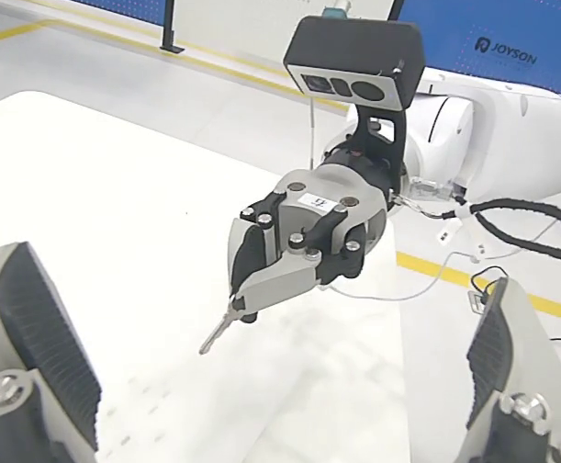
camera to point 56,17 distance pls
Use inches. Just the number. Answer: 122.9
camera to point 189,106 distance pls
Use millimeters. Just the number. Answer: 2535
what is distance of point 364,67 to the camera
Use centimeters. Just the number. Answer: 21.5
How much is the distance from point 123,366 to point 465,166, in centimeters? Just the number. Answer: 32.5
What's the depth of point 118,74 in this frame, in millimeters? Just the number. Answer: 2614
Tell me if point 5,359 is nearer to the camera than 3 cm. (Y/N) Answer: N.
